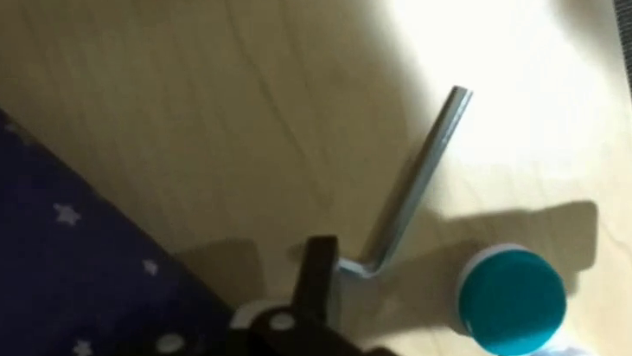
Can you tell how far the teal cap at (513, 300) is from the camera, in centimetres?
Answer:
18 centimetres
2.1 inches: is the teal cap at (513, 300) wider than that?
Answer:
No
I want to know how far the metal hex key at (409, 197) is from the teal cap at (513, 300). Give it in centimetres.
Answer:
4 centimetres
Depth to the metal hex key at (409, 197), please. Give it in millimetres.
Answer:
178 millimetres
